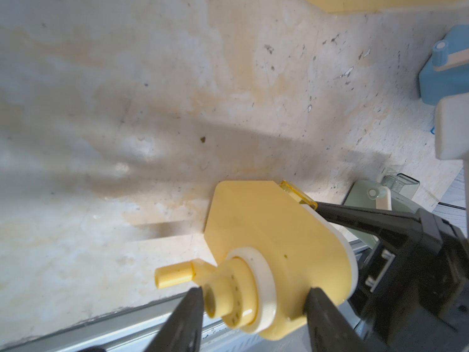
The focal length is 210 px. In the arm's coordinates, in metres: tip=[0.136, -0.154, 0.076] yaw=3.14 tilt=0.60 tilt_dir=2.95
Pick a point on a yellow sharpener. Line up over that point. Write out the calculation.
Yellow sharpener: pixel (266, 229)
Spot straight below the gripper: (245, 288)
Gap right in the picture ≈ 0.021 m
Gap up in the picture ≈ 0.012 m
Picture right, in the arm's axes = (cos(yaw), sin(yaw)) = (cos(3.14), sin(3.14)) = (-1.000, 0.002)
Picture up, in the arm's axes = (-sin(yaw), cos(yaw)) = (-0.002, -1.000)
Move = gap right · picture right + gap up · picture up = 0.021 · (-1.000, 0.002) + 0.012 · (-0.002, -1.000) = (-0.021, -0.012) m
New position = tip + move = (0.136, -0.154) + (-0.021, -0.012) = (0.115, -0.166) m
Length of the move = √((-0.021)² + (-0.012)²) = 0.024 m
Already lined up (within 0.02 m)? 0.024 ≥ 0.02, so no
